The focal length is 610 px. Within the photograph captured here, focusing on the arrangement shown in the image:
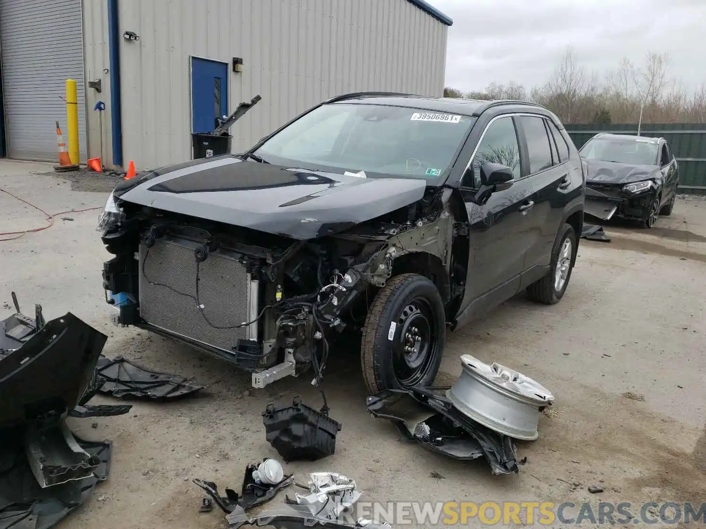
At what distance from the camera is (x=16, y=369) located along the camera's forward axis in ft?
8.06

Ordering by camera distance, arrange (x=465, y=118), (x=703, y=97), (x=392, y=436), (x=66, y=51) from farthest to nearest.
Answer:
(x=703, y=97) → (x=66, y=51) → (x=465, y=118) → (x=392, y=436)

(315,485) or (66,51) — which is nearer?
(315,485)

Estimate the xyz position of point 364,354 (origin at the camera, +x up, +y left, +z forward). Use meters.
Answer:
(-0.53, -0.07, 3.60)

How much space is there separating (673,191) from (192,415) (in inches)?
510

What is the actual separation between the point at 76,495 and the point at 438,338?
2281mm

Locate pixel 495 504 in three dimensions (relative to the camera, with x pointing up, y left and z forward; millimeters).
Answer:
(-1171, -694, 3015)

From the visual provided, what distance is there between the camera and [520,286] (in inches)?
208

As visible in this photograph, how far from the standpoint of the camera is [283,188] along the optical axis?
364 cm

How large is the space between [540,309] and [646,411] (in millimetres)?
2200

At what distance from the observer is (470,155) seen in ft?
14.2

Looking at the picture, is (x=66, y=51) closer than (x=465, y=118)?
No

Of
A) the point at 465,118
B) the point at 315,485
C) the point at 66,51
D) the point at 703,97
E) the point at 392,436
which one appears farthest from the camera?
the point at 703,97

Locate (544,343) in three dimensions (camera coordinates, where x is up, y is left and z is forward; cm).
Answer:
(-68, -165, 533)

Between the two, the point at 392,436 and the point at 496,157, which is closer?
the point at 392,436

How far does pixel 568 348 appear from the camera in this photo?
5.23 meters

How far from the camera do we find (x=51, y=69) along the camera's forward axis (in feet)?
40.7

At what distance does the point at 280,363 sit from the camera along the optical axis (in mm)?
3450

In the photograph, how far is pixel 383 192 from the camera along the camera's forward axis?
3620 mm

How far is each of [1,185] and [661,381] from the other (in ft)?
30.9

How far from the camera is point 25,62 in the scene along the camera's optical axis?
517 inches

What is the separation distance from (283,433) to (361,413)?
2.61 feet

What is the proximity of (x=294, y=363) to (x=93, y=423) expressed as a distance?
118 centimetres
